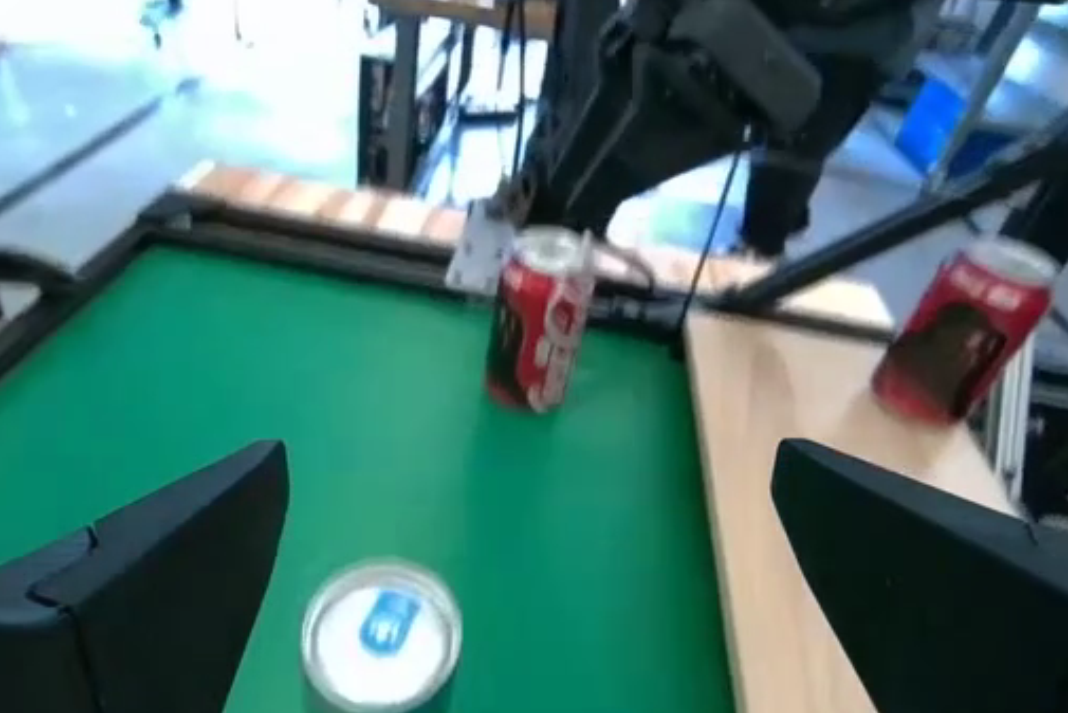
Suppose the image is mirrored top-to-bottom; is the red can at (982,309) then positioned higher in it than the silver can at (381,620)? Answer: no
Project the centers of the red can at (982,309) and the silver can at (381,620) onto the image's horizontal axis. Which end of the resulting interval, right or left, comes from the red can at (982,309)? Answer: right
If the red can at (982,309) and the silver can at (381,620) got mixed up and traded places, where would the red can at (982,309) sit relative to the silver can at (381,620) afterward, right or left? Answer: left
